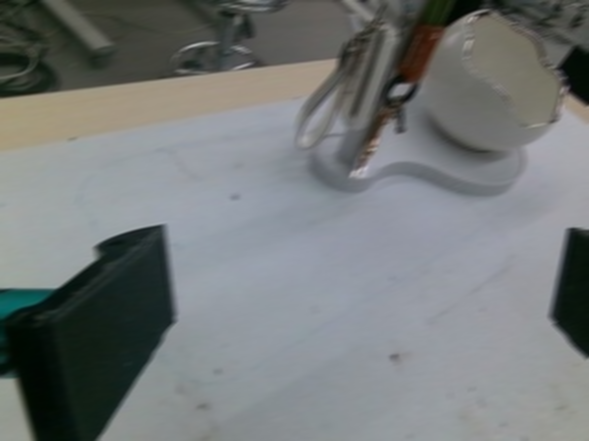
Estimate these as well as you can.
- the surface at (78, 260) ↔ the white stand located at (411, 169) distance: 266 mm
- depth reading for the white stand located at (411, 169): 353 mm
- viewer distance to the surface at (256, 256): 267 mm
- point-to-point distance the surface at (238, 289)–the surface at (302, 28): 1905 mm
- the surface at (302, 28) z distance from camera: 1895 mm
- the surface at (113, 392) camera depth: 70 mm
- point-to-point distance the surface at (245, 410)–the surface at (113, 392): 153 mm
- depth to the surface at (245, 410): 206 mm
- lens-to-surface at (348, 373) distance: 229 mm
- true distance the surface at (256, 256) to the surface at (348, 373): 94 mm
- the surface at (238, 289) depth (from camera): 249 mm
